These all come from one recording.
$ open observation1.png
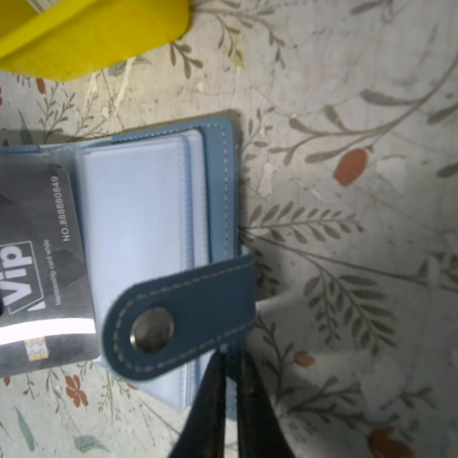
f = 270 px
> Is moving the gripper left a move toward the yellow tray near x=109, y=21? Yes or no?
Yes.
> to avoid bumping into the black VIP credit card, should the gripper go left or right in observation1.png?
Right.
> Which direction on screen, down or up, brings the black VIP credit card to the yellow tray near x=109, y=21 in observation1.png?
Up.
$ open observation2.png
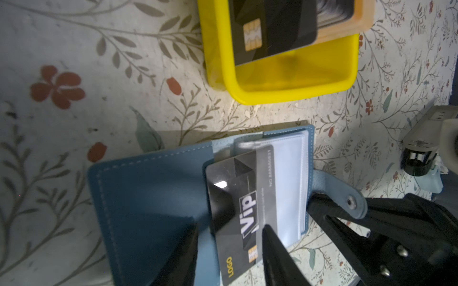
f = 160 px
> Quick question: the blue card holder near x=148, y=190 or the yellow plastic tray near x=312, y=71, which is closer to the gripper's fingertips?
The blue card holder.
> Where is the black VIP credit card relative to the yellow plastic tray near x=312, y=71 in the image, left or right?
Left.
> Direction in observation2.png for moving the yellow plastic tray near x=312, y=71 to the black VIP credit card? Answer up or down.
Down.
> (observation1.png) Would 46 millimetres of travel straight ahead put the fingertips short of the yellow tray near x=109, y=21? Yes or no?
No.
